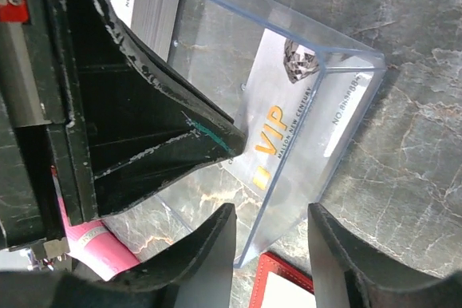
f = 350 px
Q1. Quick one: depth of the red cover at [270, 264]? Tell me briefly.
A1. The depth is 210 millimeters.

